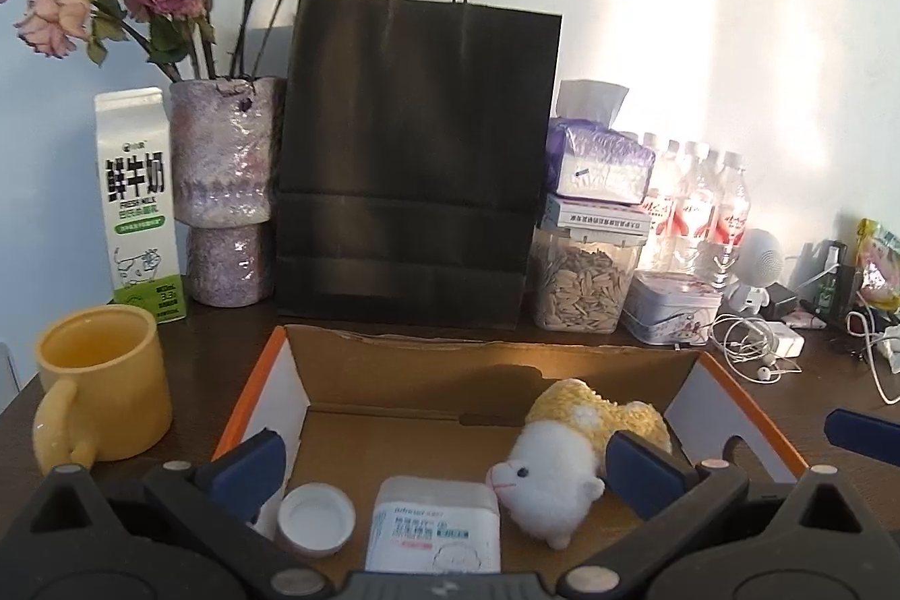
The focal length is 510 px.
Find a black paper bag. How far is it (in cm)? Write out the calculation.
Pixel: (416, 165)
Edges: (279, 149), (545, 175)
Apparent size = √((545 - 279)² + (175 - 149)²) = 267 px
True size ≈ 25.7 cm
Depth = focal length × true size / apparent size = 510 × 25.7 / 267 = 49.1 cm
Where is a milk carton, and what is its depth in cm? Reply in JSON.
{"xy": [140, 205], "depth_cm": 40.2}
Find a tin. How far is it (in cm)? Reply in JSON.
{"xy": [673, 307], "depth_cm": 52.2}
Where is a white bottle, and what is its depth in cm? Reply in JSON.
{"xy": [315, 519], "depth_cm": 25.0}
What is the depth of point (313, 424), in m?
0.354
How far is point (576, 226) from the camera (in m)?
0.457
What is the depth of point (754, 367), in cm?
50.5
